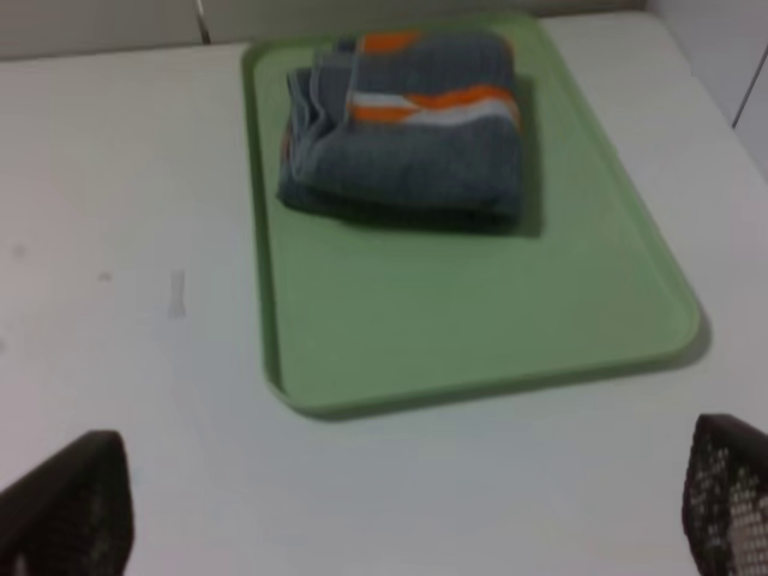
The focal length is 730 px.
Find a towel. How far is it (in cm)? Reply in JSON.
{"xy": [403, 132], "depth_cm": 48.8}
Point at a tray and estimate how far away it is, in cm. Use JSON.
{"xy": [382, 318], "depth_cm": 45.8}
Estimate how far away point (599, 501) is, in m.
0.384
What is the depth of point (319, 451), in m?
0.403
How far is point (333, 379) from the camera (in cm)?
43.1
